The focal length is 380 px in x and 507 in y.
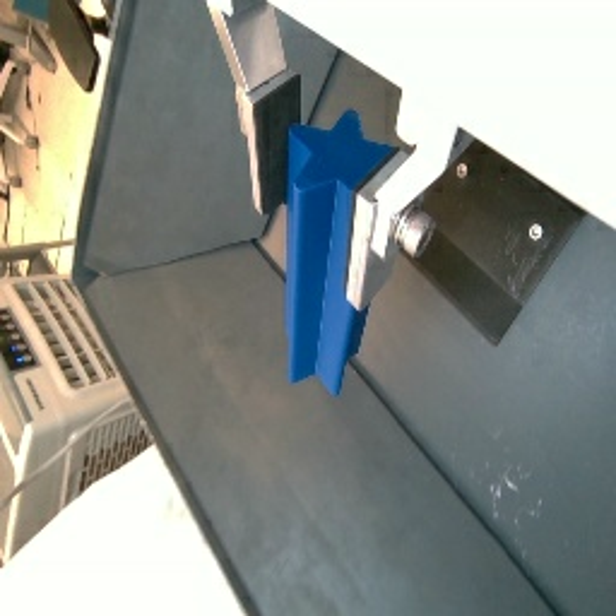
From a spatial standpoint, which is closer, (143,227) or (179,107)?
(179,107)

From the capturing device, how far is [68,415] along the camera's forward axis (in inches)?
32.23

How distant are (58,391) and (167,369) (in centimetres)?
56.7

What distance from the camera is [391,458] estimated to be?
39.3 centimetres

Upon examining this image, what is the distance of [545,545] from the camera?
34.4 centimetres

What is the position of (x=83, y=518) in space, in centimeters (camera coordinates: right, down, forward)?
(-19.9, 14.4, 33.9)

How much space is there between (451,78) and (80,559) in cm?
39.3

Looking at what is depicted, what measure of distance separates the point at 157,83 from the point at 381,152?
1.210ft

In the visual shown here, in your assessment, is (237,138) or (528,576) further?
(237,138)

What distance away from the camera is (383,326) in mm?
415

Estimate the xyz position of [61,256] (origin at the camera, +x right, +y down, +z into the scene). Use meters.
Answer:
(-1.465, -0.237, 2.275)

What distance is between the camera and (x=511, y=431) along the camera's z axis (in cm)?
35.2

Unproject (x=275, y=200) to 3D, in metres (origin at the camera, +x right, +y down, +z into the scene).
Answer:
(-0.010, -0.033, 0.154)

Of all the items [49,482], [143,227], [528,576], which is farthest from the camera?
[49,482]

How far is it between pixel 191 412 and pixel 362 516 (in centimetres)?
20.5

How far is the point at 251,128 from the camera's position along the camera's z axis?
0.431ft

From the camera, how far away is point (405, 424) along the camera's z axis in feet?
1.350

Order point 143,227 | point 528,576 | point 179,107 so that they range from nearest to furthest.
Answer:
point 528,576 → point 179,107 → point 143,227

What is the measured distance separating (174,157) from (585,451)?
47.6cm

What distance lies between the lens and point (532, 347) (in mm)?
336

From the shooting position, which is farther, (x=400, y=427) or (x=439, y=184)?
(x=400, y=427)

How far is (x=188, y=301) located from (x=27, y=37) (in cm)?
258.6

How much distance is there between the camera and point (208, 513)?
0.388 meters
